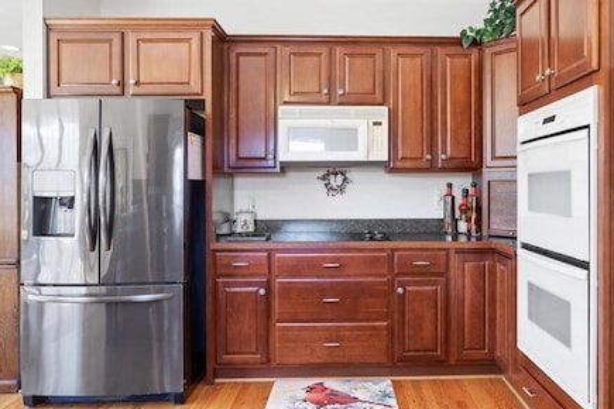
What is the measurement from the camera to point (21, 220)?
120 inches

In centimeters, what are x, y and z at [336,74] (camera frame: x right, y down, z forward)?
(21, -90, 345)

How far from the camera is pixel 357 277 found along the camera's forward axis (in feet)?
10.4

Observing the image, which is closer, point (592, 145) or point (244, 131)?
point (592, 145)

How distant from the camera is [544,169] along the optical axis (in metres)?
2.16

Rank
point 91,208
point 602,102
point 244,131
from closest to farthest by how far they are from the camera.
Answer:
point 602,102 → point 91,208 → point 244,131

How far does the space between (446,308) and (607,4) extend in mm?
2008

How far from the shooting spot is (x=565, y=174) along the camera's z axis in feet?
6.37

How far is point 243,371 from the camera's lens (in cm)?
329

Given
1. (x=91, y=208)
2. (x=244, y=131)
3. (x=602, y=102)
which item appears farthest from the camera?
(x=244, y=131)

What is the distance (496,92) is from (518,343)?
166 cm

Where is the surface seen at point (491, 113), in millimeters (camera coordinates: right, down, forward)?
(1257, -619, 3305)

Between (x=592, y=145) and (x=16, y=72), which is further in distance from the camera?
(x=16, y=72)

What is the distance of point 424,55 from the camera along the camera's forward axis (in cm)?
341

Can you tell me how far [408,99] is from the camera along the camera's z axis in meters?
3.42

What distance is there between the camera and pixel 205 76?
3.19m

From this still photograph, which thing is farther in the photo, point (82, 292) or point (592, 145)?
point (82, 292)

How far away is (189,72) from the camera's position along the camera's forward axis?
3208 millimetres

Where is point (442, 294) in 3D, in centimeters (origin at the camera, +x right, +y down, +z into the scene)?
(86, 57, 313)

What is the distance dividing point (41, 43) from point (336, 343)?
8.50 ft

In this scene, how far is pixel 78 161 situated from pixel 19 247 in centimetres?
72

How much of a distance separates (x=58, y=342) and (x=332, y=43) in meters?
2.48

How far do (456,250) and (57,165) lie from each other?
94.3 inches
